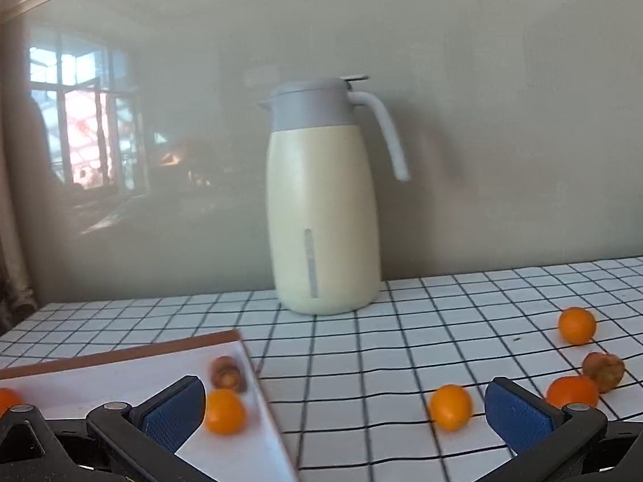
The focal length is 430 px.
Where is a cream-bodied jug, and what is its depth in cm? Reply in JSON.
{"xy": [322, 219], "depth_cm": 47.4}
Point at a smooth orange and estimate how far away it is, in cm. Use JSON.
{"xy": [449, 405], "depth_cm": 28.3}
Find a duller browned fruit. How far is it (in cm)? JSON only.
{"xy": [605, 368], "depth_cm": 28.9}
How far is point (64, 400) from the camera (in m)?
0.32
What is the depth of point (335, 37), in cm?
54.6
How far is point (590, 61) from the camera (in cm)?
54.7
